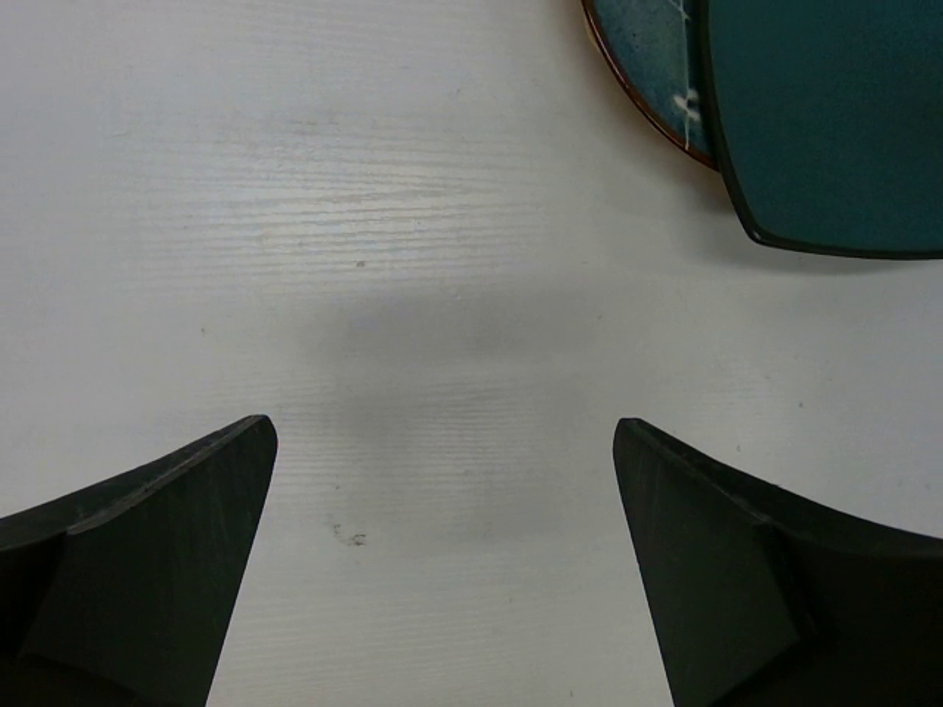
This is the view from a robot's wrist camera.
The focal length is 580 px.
(1) Which way to the round plate at [646, 37] from the tool tip, left or right?
Solution: Right, I think.
(2) Does the end effector have to travel left to line up with the dark teal squarish plate at [822, 99]? True or false?
Solution: False
(3) Still short of the dark teal squarish plate at [822, 99] after the jaws advance 6.6 centimetres straight ahead? True or false?
Solution: True
